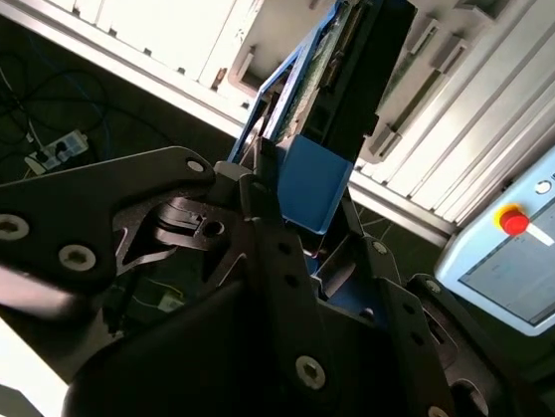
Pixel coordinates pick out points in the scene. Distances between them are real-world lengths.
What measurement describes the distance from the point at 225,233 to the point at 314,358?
0.052m

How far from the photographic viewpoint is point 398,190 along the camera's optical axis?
0.510 metres

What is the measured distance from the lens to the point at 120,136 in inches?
52.40

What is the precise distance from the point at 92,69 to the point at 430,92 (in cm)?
114.0

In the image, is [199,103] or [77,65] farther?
[77,65]

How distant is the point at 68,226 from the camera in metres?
0.071

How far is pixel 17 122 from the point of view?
1292mm

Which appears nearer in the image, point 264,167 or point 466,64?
point 264,167

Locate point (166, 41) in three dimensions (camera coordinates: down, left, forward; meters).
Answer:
(-0.179, 0.119, 0.415)

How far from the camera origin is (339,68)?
0.452 ft

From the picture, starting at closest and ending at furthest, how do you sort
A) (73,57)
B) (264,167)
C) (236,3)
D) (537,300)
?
(264,167)
(236,3)
(537,300)
(73,57)

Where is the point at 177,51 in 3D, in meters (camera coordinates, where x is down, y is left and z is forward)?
(-0.170, 0.108, 0.420)

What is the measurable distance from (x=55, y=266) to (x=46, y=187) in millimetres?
21

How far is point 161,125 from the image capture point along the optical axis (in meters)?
1.319

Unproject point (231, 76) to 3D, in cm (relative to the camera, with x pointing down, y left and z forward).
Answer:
(-14.5, 5.1, 42.8)

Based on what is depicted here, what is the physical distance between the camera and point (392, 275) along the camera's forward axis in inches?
4.57

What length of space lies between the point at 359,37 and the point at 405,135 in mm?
354

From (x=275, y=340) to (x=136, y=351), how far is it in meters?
0.023

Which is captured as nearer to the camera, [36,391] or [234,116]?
[36,391]

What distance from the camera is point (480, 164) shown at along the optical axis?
0.495 meters

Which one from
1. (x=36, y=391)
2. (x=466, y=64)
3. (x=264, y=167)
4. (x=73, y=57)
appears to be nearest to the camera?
(x=36, y=391)

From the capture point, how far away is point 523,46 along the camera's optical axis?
16.77 inches

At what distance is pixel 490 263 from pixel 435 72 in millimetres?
267
